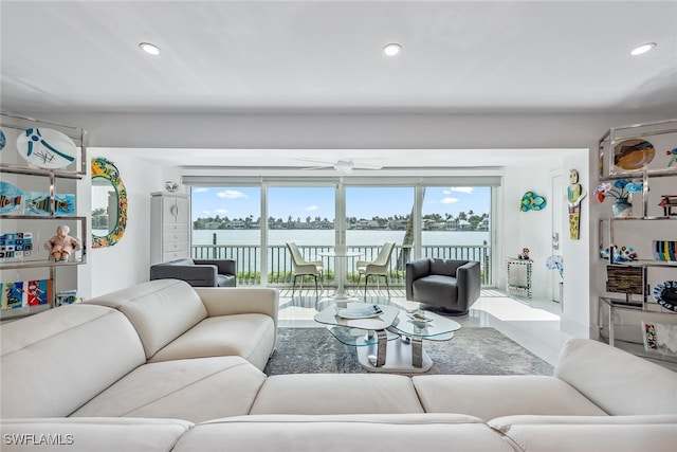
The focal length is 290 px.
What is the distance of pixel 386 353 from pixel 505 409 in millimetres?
1247

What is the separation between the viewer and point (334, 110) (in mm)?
3086

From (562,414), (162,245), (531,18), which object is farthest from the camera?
(162,245)

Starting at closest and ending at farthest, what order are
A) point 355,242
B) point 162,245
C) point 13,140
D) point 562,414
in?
point 562,414
point 13,140
point 162,245
point 355,242

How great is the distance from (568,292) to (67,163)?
535cm

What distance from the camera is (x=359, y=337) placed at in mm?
2395

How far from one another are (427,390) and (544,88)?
8.85ft

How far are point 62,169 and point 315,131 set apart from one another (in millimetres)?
2386

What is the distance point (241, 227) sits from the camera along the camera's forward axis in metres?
5.57

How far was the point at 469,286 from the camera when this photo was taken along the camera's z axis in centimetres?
377

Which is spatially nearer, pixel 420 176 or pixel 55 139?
pixel 55 139

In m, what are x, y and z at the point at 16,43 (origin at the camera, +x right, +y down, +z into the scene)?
(-2.13, -1.20, 1.90)

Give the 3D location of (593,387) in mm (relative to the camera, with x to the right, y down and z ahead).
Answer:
(1128, 715, 1271)

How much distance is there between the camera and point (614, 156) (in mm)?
2947

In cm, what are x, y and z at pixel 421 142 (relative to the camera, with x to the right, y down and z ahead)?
(93, -93, 321)

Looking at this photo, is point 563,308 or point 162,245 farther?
point 162,245

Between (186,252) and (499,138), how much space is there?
205 inches

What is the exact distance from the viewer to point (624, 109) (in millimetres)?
2984

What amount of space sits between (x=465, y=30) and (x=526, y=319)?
138 inches

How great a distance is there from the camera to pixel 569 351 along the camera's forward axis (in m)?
1.47

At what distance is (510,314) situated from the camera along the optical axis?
387 centimetres

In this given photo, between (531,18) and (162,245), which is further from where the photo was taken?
(162,245)

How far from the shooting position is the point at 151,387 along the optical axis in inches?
52.9
